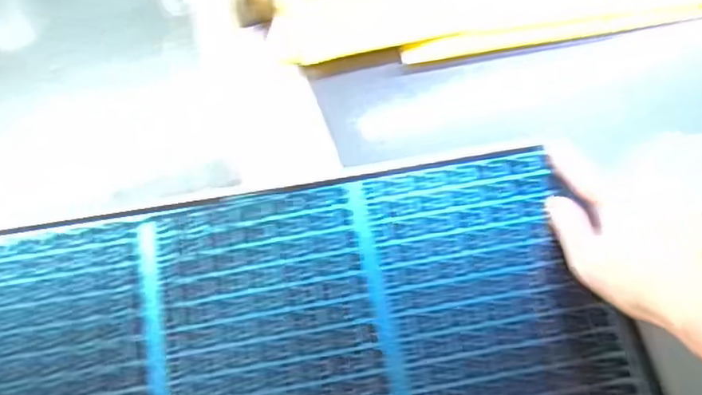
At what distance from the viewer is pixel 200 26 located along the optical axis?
474mm

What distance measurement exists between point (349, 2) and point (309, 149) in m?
0.114

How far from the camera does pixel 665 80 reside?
2.092ft

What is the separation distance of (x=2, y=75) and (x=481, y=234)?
1.231 ft

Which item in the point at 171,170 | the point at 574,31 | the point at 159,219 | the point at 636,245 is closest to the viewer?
the point at 636,245

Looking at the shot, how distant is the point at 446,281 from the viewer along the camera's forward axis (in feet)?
1.371

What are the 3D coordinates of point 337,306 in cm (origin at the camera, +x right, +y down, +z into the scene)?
(-0.9, 6.7, 40.7)

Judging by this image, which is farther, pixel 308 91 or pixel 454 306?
pixel 308 91

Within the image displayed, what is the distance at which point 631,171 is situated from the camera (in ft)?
1.340

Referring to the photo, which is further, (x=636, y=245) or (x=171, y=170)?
(x=171, y=170)

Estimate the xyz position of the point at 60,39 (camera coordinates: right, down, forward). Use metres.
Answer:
(-0.235, -0.127, 0.482)

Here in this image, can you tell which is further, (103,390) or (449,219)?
(449,219)

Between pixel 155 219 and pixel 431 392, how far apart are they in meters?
0.202

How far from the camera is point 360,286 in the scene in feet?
1.349

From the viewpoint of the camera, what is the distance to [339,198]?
43.0 centimetres

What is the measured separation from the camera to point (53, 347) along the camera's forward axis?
1.245 feet

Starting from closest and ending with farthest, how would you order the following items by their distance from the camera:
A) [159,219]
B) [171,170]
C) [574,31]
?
[159,219] → [171,170] → [574,31]

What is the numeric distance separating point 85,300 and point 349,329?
167mm

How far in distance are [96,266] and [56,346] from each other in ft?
0.173

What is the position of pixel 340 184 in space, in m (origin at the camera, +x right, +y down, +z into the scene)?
(-0.008, -0.009, 0.434)

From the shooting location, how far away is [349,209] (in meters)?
0.427

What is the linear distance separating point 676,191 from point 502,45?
0.588ft

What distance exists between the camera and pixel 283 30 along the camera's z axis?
0.460m
